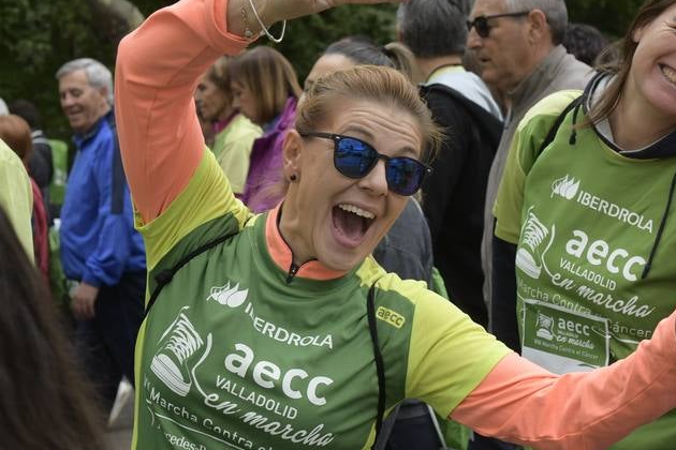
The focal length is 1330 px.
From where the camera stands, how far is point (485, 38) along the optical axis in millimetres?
4586

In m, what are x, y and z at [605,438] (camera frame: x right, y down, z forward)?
(0.44, 0.35, 2.18)

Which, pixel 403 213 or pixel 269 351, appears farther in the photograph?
pixel 403 213

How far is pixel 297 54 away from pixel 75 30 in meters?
3.08

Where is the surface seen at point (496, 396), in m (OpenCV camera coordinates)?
(0.27, 0.30, 2.29)

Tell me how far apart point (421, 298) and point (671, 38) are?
798mm

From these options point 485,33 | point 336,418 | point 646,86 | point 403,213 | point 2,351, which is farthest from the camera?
point 485,33

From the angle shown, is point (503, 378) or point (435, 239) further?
point (435, 239)

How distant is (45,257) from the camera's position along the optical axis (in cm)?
536

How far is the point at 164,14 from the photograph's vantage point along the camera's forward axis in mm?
2435

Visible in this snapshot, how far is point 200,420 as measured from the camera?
7.63ft

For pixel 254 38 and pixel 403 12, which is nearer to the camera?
pixel 254 38

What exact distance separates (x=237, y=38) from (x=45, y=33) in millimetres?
15980

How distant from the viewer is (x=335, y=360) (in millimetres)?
2299

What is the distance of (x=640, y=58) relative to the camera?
2.76 m

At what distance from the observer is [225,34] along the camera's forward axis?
2.40 m

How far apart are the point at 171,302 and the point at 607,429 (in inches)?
32.1

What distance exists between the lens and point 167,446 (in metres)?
2.37

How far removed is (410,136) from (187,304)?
506 mm

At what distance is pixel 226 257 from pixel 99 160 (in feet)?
13.1

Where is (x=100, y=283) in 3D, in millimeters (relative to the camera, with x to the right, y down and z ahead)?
(-1104, 273, 6238)

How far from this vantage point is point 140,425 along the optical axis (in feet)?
8.09

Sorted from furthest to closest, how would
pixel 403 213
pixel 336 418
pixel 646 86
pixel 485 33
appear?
pixel 485 33
pixel 403 213
pixel 646 86
pixel 336 418
